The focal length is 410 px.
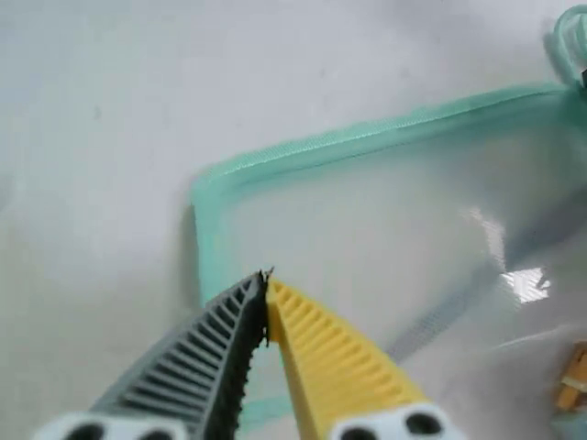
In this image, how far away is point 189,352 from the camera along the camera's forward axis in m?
0.10

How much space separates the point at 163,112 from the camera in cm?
25.0

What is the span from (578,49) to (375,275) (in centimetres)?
18.3

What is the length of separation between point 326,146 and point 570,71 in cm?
14.8

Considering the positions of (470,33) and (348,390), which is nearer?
(348,390)

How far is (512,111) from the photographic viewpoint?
235 millimetres

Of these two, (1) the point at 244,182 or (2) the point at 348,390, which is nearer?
(2) the point at 348,390

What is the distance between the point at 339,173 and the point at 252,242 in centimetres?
6.1

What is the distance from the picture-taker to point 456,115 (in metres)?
0.23

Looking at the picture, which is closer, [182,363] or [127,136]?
[182,363]

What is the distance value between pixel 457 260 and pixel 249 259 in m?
0.11

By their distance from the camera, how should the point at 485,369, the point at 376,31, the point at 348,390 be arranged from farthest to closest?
1. the point at 376,31
2. the point at 485,369
3. the point at 348,390

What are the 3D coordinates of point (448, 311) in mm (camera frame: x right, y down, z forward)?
(75, 43, 201)

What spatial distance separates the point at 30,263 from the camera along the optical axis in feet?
0.74

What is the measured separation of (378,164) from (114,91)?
0.17 m

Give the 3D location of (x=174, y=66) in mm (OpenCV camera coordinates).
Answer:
(-75, -98, 260)

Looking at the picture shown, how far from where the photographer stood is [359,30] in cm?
25.8

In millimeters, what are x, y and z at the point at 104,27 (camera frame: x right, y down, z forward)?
(-126, -130, 275)

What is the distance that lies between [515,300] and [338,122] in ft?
0.43

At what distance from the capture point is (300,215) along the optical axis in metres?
0.22

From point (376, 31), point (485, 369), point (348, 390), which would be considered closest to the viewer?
point (348, 390)

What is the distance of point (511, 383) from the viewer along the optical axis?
0.616 feet

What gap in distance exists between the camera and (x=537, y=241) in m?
0.21
